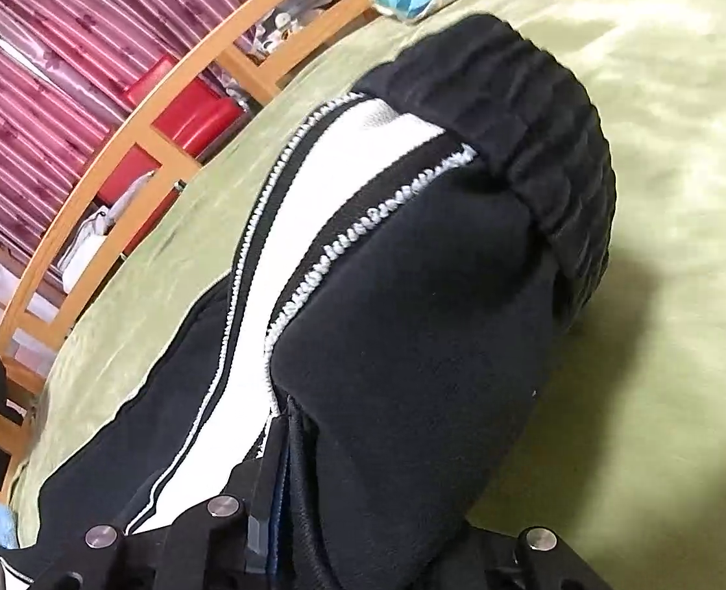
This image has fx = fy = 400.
### Pick the farther one: the pants at x=411, y=352 or pixel x=109, y=333.
pixel x=109, y=333

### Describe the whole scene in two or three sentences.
A black garment with a white side stripe and a gathered waistband lies on a light green bed cover, with parts of a black gripper at the bottom edge. Behind it is a curved wooden bed rail. Beyond the rail are pink patterned curtains, a red object and some pale cloth or bags.

### What's the distance to pixel x=549, y=111 from the camera position? Measure in mm. Leave out the unit.
81

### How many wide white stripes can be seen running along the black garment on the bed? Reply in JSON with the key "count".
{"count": 1}

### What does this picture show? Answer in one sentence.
It shows a gripper's view of black clothing with a white stripe lying on a green bed cover, with a wooden bed rail and pink curtains behind.

### Can you tell if pixel x=123, y=377 is closer to the camera than pixel x=129, y=563? Yes or no?
no

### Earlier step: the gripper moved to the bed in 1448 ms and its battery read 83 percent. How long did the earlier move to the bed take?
1448 ms

